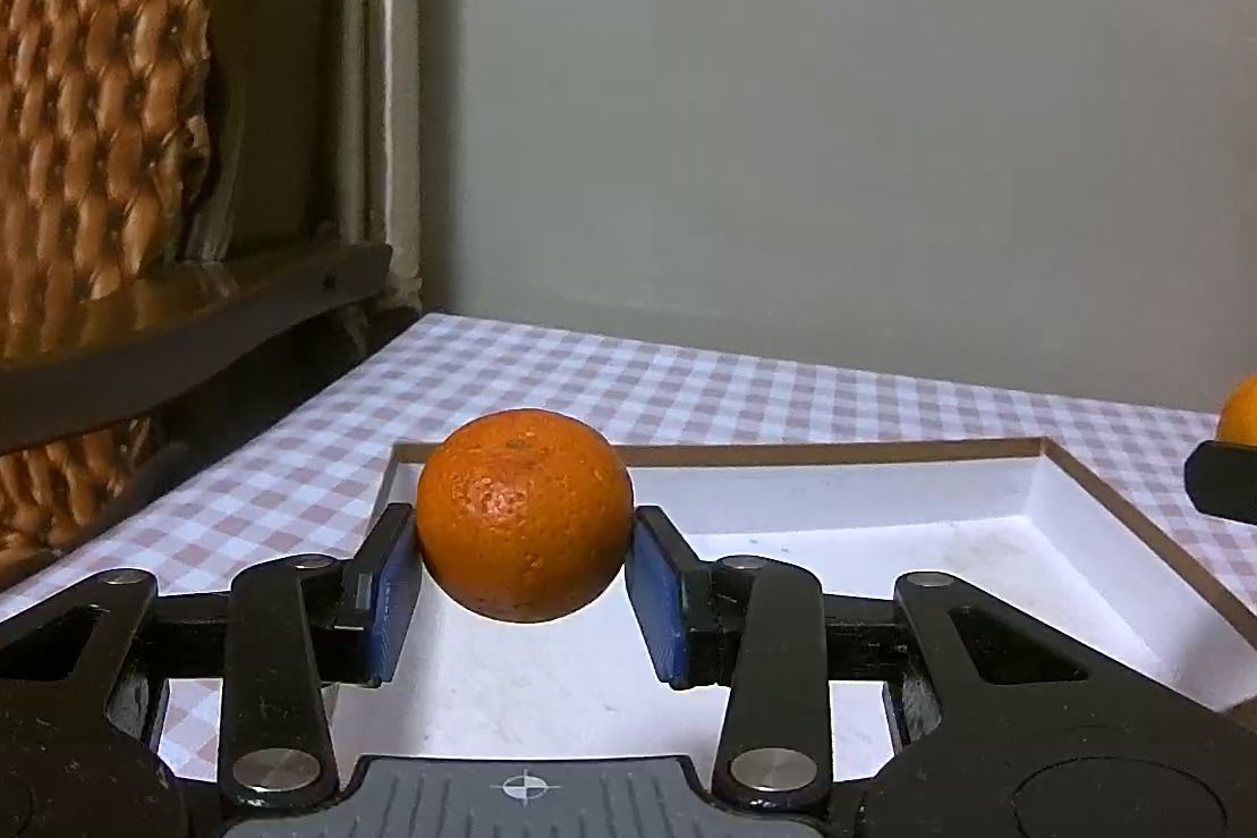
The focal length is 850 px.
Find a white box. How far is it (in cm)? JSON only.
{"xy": [1013, 517], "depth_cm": 37.7}
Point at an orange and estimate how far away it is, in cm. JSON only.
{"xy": [523, 511], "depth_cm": 13.4}
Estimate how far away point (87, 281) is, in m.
0.580
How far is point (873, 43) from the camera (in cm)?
57.4
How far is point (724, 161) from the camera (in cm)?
64.3
